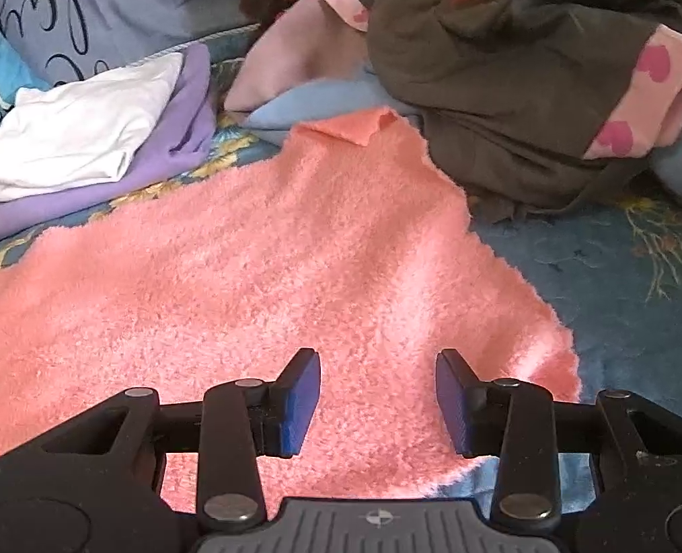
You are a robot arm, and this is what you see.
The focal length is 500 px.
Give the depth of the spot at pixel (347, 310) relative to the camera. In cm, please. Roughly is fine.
About 28 cm.
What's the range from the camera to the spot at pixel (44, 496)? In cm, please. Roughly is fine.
About 6 cm.
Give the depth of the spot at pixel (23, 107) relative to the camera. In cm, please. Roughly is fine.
About 45 cm.
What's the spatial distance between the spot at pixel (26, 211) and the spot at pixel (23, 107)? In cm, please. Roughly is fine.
About 13 cm.
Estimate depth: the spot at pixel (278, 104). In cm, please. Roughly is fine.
About 42 cm.
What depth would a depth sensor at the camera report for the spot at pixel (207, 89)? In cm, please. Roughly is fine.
About 50 cm.
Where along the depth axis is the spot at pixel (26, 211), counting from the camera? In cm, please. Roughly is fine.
About 42 cm.
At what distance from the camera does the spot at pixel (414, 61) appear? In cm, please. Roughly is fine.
About 38 cm.
